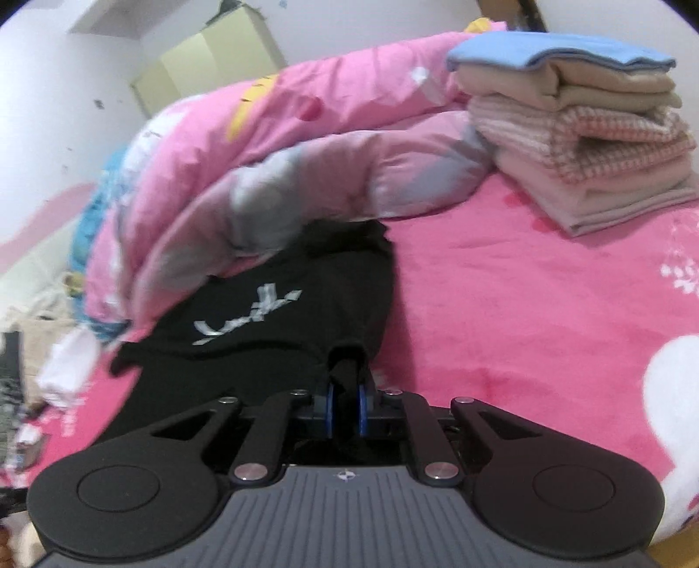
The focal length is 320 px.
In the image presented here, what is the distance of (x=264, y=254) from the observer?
59.7 cm

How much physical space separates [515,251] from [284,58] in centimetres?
256.7

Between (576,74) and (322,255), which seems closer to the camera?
(576,74)

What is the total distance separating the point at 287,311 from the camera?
13.95 inches

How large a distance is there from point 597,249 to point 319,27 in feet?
8.69

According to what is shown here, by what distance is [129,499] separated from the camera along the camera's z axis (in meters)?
0.04

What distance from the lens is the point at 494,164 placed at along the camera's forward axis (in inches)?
18.69

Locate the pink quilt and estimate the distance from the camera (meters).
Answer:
(271, 144), 0.486 meters

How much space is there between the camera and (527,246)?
30.0 cm

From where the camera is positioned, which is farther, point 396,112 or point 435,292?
point 396,112

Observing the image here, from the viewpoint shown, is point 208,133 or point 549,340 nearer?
point 549,340

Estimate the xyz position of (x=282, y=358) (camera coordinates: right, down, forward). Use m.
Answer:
(-0.057, 0.056, 0.284)

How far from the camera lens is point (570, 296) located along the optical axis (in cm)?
22.1

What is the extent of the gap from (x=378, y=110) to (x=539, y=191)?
0.29 metres

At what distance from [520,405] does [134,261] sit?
674 millimetres

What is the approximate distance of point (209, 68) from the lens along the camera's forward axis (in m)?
1.68

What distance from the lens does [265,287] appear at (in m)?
0.46

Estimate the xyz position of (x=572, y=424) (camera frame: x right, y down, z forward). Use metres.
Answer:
(0.134, 0.076, 0.146)
